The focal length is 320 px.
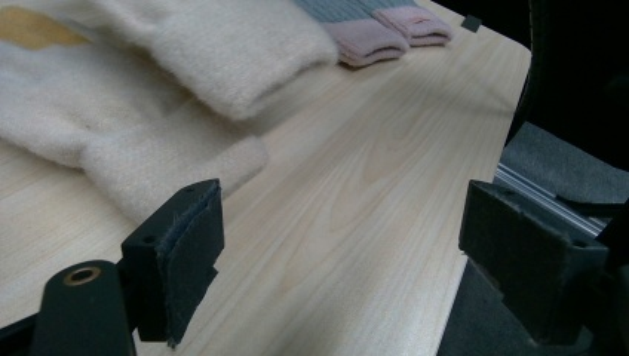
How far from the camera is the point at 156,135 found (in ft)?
0.501

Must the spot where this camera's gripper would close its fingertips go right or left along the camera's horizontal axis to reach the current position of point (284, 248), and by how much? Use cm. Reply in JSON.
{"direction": "left", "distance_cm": 2.4}

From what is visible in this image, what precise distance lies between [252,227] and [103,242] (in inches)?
2.50

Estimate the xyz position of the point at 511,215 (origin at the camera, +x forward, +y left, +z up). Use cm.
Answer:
(7.9, -4.8, -0.9)

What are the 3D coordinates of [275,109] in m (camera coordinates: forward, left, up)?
(0.216, 0.026, 0.046)

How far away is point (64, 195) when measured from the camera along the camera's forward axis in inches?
5.70

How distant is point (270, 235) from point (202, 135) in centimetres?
6.1

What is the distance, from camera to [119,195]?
0.130 metres

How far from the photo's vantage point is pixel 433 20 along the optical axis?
0.339 meters

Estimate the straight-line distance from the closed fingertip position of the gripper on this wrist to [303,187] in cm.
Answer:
6.7

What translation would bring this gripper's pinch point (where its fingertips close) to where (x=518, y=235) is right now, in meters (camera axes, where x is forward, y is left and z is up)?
(-0.037, -0.039, -0.006)

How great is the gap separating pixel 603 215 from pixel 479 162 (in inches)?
53.76

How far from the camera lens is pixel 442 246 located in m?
0.173

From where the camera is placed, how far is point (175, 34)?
0.451 feet

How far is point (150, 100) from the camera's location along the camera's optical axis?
168mm

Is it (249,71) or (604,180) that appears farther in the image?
(604,180)

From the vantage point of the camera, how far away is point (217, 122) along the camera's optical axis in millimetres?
173

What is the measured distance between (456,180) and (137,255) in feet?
0.644

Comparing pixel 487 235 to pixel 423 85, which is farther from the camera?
pixel 423 85

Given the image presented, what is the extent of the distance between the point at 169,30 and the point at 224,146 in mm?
56

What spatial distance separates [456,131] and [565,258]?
19.8 centimetres

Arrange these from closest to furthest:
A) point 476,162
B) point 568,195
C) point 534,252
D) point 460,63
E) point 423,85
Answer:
point 534,252 → point 476,162 → point 423,85 → point 460,63 → point 568,195

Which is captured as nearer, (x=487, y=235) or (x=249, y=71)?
(x=487, y=235)

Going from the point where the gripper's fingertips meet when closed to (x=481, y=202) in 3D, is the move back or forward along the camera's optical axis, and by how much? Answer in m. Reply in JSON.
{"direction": "back", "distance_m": 0.025}

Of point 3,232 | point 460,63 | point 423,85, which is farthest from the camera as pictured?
point 460,63

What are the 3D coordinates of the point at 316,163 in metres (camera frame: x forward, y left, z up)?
(0.192, -0.001, 0.009)

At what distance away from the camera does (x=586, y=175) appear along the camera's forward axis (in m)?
1.302
